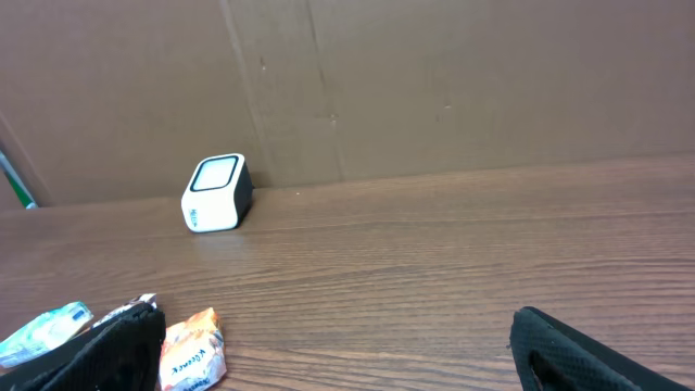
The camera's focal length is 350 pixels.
- Is the gripper going to be short of the packet at column 191, row 362 even after moving 30cm in the direction it points? Return a boolean.
= False
- Q: lateral offset of the packet at column 191, row 362 from the end effector's fingertips. (Unit: cm)
= 12.9 to the left
